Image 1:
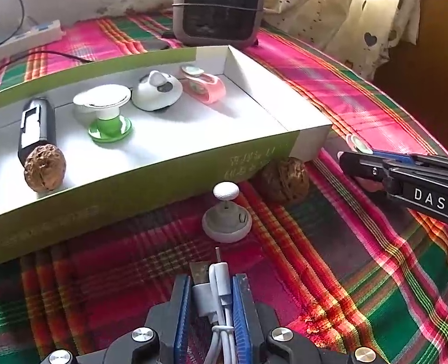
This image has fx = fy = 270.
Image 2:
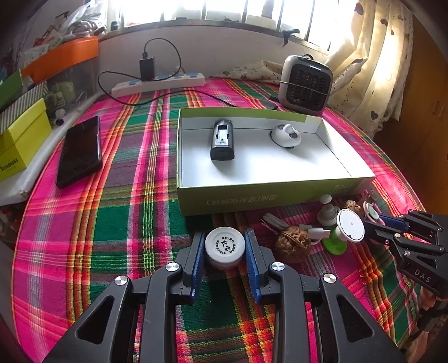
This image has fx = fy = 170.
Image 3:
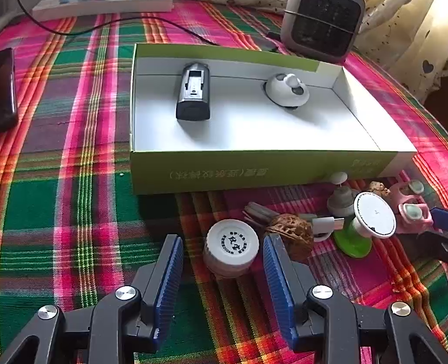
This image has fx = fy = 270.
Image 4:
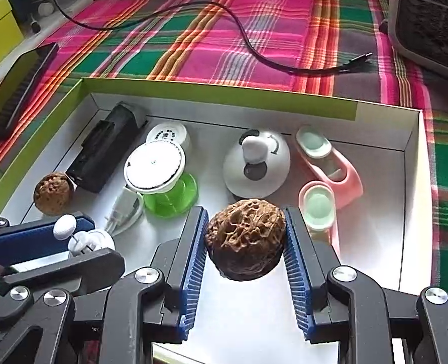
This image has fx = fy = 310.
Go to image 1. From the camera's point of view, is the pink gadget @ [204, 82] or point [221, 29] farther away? Point [221, 29], I'd say.
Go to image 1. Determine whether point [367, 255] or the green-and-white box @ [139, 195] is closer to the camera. The green-and-white box @ [139, 195] is closer.
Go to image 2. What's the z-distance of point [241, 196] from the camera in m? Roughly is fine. Its depth is about 0.13 m.
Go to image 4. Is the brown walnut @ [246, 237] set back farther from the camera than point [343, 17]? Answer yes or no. No.
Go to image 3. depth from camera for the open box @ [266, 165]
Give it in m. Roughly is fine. I'd estimate 0.16 m.
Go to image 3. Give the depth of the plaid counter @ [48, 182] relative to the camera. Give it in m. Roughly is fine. Looks like 0.15 m.
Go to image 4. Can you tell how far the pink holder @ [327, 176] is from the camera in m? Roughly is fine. I'd say 0.15 m.
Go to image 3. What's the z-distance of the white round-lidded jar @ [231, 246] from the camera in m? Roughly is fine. Maybe 0.13 m.
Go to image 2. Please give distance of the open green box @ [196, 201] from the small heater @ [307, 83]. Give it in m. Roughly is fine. Around 0.35 m, point to point.
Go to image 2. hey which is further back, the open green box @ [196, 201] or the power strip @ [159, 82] That would be the power strip.
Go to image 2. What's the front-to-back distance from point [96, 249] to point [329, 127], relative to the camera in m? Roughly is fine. It's 0.12 m farther away.
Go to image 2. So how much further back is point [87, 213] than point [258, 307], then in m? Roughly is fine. Point [87, 213] sits 0.03 m further back.
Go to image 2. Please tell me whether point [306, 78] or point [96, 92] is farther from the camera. Point [96, 92] sits farther back.
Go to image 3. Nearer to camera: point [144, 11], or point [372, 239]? Point [372, 239], by the look of it.
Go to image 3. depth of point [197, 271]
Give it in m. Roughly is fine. Roughly 0.14 m.
